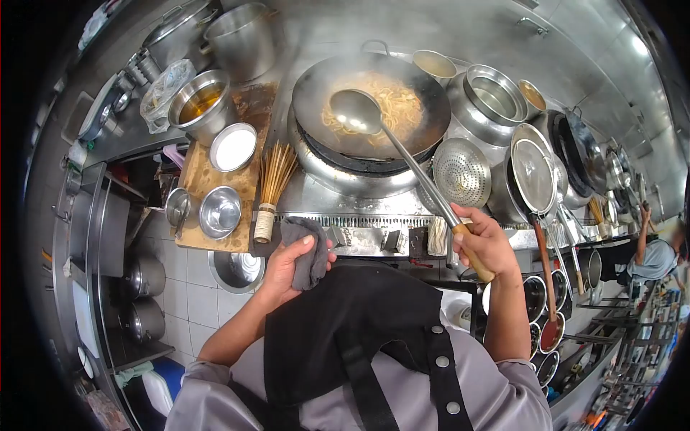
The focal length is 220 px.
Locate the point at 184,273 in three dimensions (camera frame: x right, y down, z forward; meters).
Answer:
(-1.281, 0.437, 1.138)

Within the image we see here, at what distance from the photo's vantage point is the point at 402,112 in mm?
602

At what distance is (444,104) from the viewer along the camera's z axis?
21.76 inches

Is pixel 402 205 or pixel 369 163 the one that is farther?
pixel 402 205

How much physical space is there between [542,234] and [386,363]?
0.602 metres

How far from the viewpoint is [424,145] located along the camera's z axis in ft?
1.767

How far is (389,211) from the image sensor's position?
0.681 meters

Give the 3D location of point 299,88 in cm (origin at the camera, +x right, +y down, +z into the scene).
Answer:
(-17.1, -31.9, 49.3)

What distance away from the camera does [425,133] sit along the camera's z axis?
0.547 metres

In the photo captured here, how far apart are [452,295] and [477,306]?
21.88 inches

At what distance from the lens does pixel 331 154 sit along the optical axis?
0.584 metres

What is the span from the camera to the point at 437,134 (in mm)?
536

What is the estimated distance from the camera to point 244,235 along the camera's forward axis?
1.822 ft

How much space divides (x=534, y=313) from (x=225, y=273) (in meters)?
1.292

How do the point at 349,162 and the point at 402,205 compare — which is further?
the point at 402,205

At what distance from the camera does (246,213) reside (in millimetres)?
573

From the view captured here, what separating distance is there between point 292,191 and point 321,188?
90 mm

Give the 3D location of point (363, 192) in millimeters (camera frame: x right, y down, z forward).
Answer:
(-6, -58, 679)

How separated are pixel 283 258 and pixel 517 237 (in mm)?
740

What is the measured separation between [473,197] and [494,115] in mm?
359
